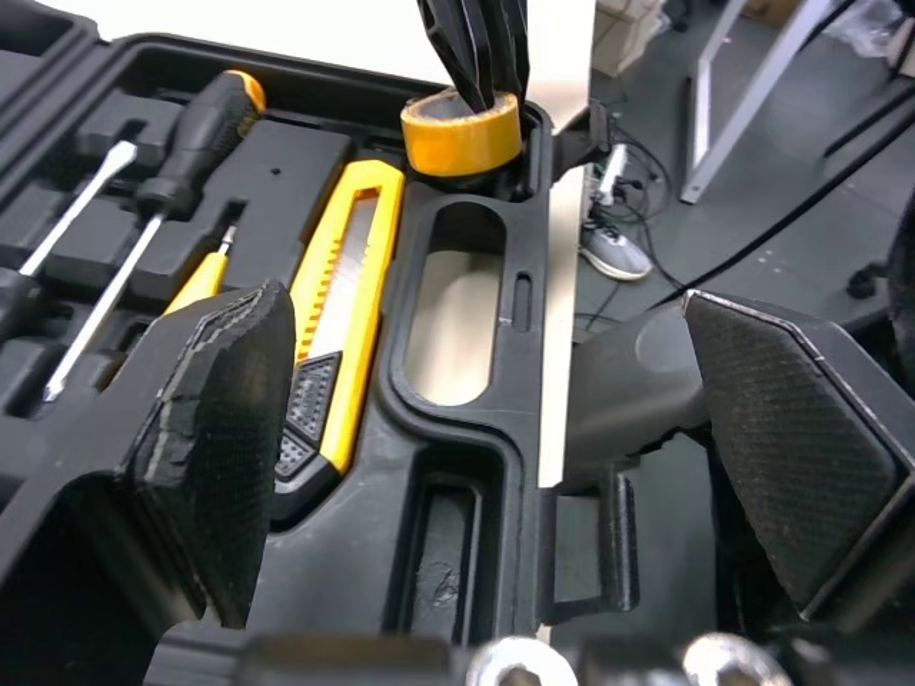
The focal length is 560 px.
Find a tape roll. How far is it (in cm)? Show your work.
Position in the image: (452, 139)
Opposite edges: (405, 140), (520, 124)
Apparent size = √((520 − 405)² + (140 − 124)²) = 116 px
Real size ≈ 4.3 cm
Distance = focal length × real size / apparent size = 560 × 4.3 / 116 = 20.8 cm
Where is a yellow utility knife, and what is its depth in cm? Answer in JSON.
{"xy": [338, 285], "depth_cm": 18.9}
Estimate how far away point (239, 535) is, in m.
0.07
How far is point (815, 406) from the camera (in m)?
0.07
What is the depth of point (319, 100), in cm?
24.9
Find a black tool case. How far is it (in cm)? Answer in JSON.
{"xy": [431, 543], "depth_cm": 15.0}
